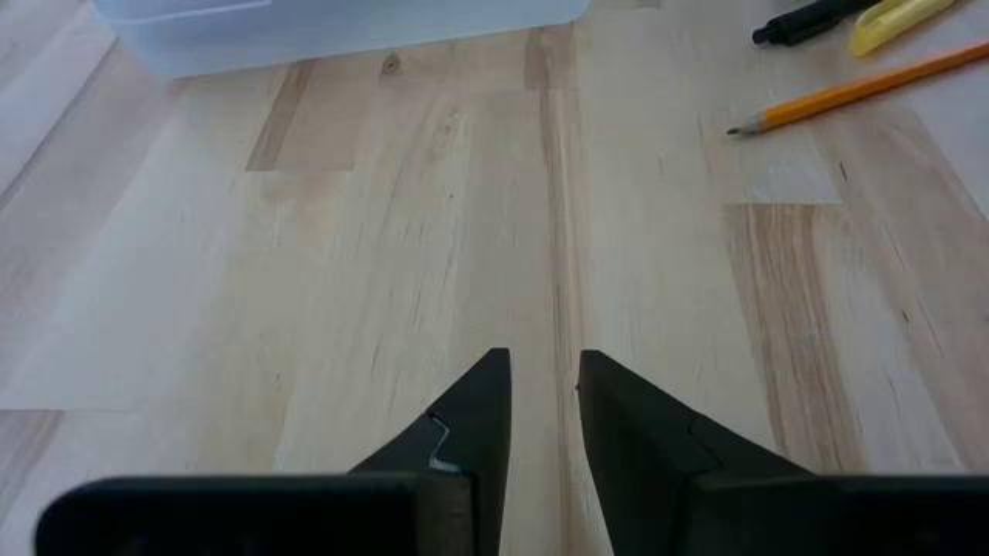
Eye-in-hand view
Prompt: Horizontally, is the gripper to the left or right of the yellow pen at <898, 22> in the frame?
Response: left

Prompt: In which vertical direction, as seen in the image, should the gripper move to get farther from the orange pencil at <836, 98>?
Response: down

Prompt: In the image, which vertical direction moves the gripper away from the yellow pen at <898, 22>?
Response: down

Prompt: gripper too close to the orange pencil at <836, 98>. which way should it move sideways, left or right?
Response: left

